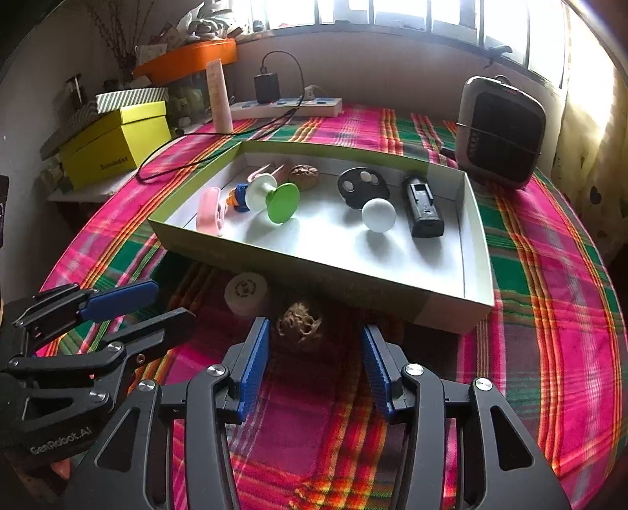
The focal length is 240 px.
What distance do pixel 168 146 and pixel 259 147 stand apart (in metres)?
0.286

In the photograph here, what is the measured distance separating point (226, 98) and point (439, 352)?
0.448 metres

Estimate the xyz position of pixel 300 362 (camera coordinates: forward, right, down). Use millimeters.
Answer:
(123, -6, 54)

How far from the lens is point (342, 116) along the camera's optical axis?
0.391 meters

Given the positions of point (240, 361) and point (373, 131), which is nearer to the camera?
point (240, 361)

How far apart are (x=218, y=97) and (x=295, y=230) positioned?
0.319 metres

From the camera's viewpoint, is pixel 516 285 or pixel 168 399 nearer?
pixel 168 399

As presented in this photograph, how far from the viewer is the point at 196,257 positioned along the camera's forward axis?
0.550 ft

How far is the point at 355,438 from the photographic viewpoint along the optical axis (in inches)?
3.72

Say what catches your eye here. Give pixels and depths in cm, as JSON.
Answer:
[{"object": "white round cap", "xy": [246, 293], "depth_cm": 13.3}, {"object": "green-and-white spool", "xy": [277, 196], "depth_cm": 17.3}, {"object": "shallow green-rimmed box", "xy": [322, 271], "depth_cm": 12.3}, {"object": "white ball", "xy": [379, 216], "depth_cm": 16.8}, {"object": "yellow box", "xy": [118, 149], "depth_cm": 30.3}, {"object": "brown walnut", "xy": [300, 326], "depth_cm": 11.2}]

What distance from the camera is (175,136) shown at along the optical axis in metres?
0.426

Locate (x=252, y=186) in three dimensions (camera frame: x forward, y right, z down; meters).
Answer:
(0.180, -0.047, -0.061)

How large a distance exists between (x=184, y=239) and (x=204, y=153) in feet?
0.767

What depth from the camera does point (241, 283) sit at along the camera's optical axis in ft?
0.453

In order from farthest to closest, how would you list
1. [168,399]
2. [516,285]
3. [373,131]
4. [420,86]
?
[420,86]
[373,131]
[516,285]
[168,399]

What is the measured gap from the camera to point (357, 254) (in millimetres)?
168

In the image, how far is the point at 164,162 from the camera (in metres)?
0.322

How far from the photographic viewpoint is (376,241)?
0.175 meters
